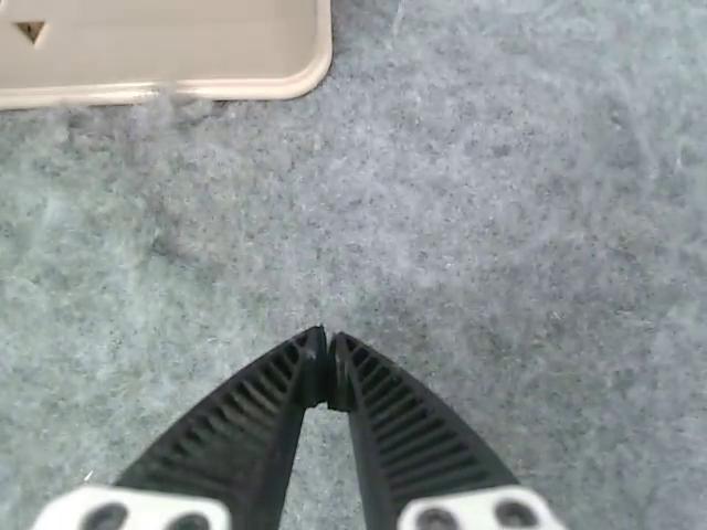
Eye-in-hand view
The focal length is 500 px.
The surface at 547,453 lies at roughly 145 millimeters from the camera.
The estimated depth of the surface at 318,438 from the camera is 146 millimeters.
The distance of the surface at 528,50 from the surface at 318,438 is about 150 millimeters.
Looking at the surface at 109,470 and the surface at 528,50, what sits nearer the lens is the surface at 109,470.
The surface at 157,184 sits 165 millimeters from the camera.
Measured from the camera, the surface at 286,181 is 166 millimeters away.
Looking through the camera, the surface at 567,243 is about 161 millimeters away.
